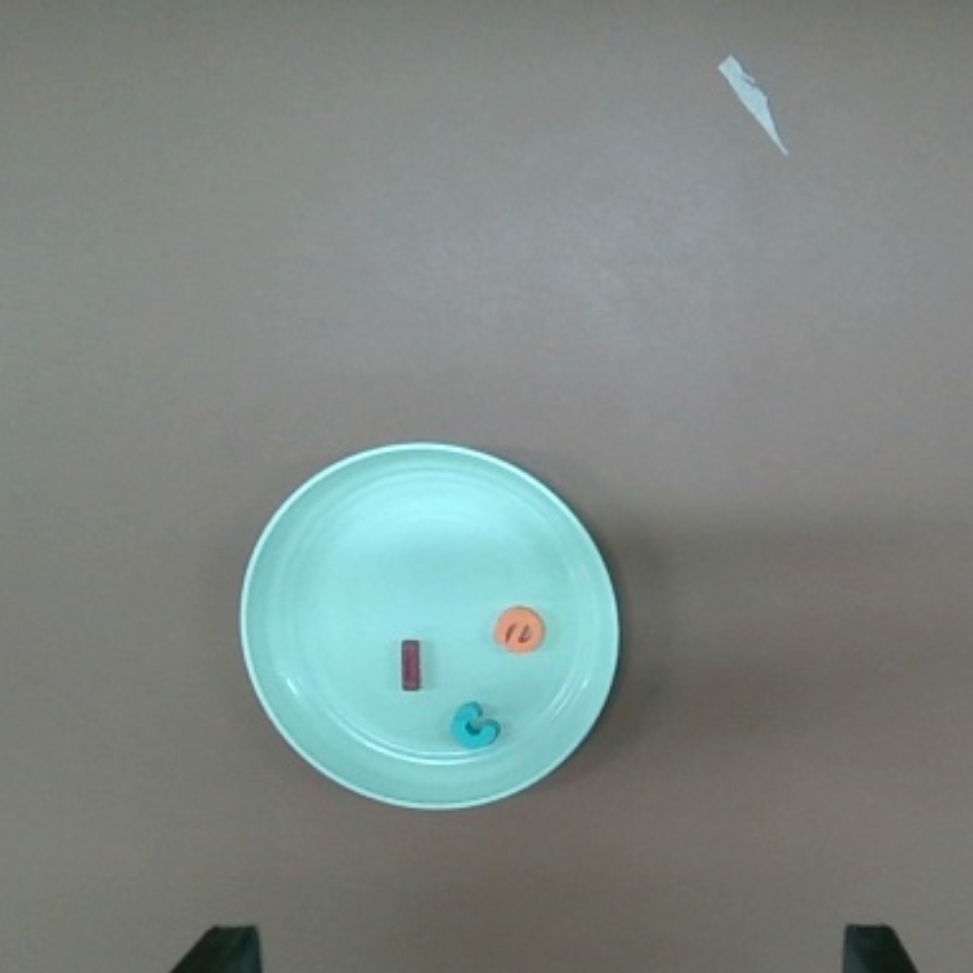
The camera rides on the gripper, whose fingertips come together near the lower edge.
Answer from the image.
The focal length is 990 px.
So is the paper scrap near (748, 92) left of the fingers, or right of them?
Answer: right
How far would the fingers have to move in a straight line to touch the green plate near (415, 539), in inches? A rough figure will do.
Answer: 15
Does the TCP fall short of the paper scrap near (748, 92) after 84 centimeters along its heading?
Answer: no
